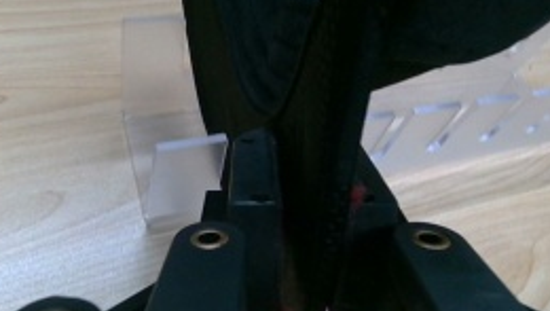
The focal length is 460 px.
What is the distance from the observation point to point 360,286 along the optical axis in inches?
3.46

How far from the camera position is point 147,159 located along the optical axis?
1.029ft

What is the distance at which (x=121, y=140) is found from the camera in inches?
12.41

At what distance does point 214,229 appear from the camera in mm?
75

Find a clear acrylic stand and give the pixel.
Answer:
(163, 151)
